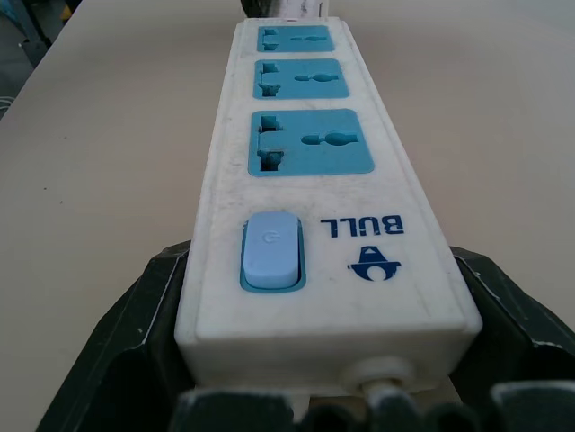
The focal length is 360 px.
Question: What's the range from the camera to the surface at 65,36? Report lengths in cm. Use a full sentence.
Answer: Seen from the camera, the surface at 65,36 lies at a depth of 27.1 cm.

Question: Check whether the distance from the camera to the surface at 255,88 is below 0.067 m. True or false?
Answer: false

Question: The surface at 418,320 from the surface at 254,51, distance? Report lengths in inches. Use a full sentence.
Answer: A straight line from the surface at 418,320 to the surface at 254,51 would be 4.9 in long.

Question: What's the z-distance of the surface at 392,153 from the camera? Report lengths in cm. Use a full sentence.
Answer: The distance from the camera to the surface at 392,153 is 9.4 cm.

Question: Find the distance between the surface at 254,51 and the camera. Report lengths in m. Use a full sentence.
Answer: Seen from the camera, the surface at 254,51 lies at a depth of 0.144 m.

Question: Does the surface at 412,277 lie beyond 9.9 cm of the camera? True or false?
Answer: false

